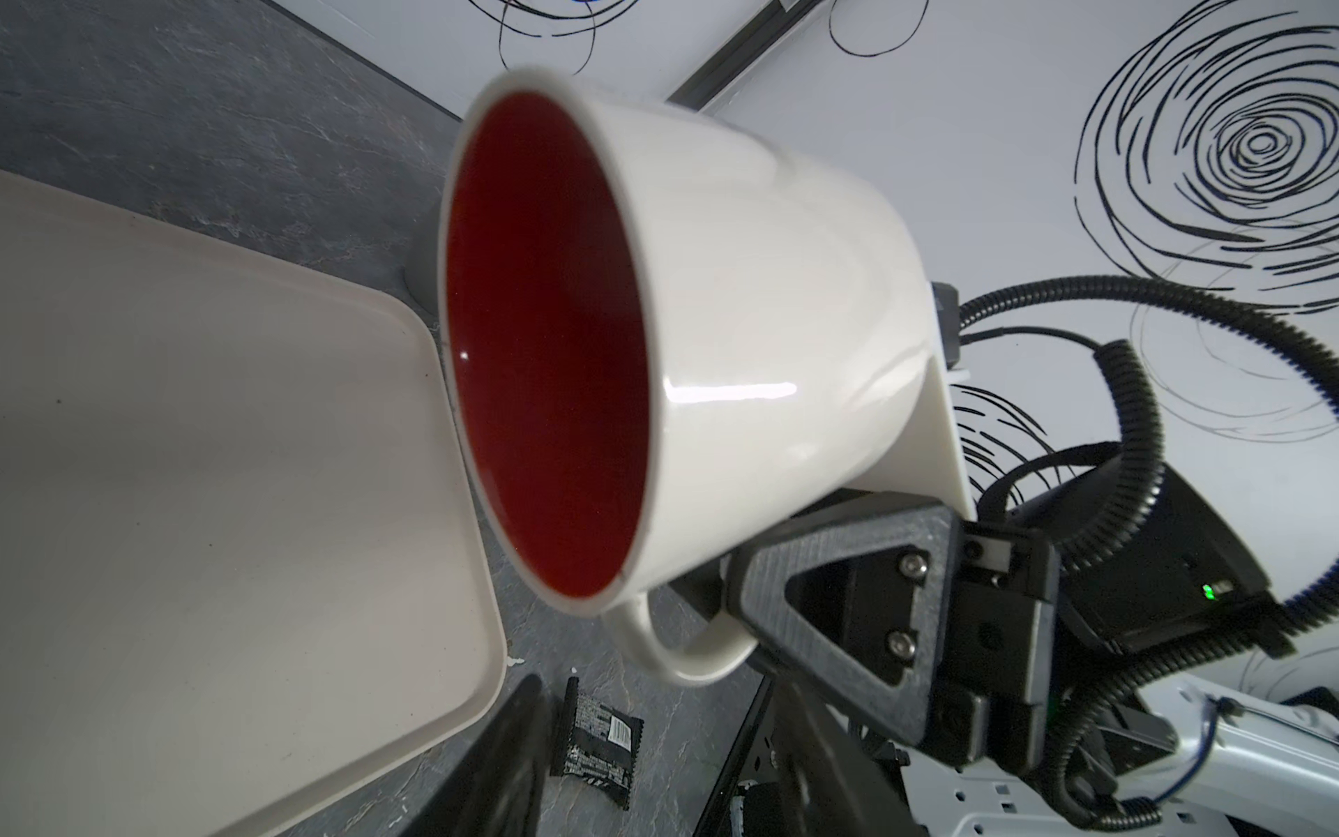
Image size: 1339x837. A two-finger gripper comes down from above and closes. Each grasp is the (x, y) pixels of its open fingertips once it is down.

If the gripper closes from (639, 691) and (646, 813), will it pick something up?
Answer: No

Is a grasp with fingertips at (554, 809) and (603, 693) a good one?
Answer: Yes

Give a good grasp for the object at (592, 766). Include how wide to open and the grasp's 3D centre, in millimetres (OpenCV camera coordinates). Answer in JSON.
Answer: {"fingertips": [[590, 808], [601, 694]], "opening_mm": 65, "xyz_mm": [-48, 210, 327]}

